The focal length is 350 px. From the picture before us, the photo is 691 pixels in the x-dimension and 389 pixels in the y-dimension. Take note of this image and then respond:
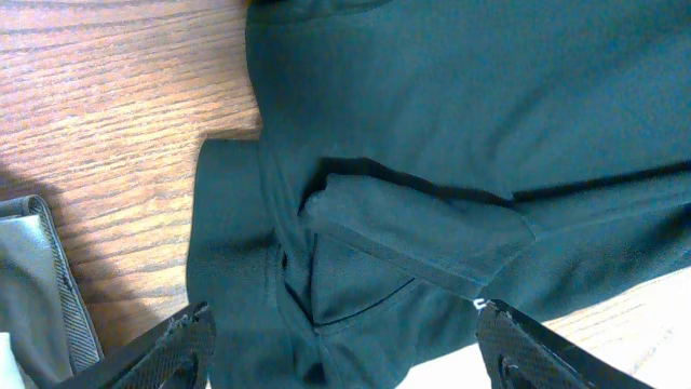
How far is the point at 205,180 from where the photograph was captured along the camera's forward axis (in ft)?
0.828

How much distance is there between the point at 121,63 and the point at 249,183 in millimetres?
124

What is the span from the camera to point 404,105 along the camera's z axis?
280 mm

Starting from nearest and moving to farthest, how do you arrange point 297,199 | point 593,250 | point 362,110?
point 297,199
point 362,110
point 593,250

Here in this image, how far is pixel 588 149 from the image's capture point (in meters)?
0.305

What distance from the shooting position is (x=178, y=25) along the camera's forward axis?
25.5 centimetres

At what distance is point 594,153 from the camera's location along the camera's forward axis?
0.306 m

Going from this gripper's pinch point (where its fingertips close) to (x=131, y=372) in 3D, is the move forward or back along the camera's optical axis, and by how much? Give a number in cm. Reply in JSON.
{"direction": "back", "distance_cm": 3.5}

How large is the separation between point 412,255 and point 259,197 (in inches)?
4.80

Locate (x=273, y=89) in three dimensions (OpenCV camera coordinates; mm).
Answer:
(-54, -77, 255)

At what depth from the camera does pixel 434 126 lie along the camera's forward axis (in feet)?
0.932

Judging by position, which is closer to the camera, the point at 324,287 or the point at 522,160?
the point at 324,287

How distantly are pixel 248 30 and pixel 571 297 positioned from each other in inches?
12.95

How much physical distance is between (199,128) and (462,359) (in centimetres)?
27.5

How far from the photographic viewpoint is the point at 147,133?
25.0 centimetres

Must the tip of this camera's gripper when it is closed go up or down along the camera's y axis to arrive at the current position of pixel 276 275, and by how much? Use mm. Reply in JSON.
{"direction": "down", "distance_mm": 22}

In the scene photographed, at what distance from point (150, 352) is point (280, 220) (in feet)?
0.611

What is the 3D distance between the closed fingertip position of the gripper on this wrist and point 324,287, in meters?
0.162

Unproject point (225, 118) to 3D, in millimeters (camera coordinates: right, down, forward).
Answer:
(-91, -57, 259)

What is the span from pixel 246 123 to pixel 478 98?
189 millimetres

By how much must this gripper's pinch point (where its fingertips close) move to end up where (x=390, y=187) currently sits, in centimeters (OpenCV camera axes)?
(3.1, -3.9, 15.6)

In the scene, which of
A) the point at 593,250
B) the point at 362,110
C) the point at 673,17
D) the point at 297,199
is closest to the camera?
the point at 297,199

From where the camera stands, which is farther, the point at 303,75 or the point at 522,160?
the point at 522,160

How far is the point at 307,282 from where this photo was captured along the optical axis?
0.832 feet

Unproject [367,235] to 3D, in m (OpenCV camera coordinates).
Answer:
(0.014, 0.029, 0.251)

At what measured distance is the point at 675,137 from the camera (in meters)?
0.321
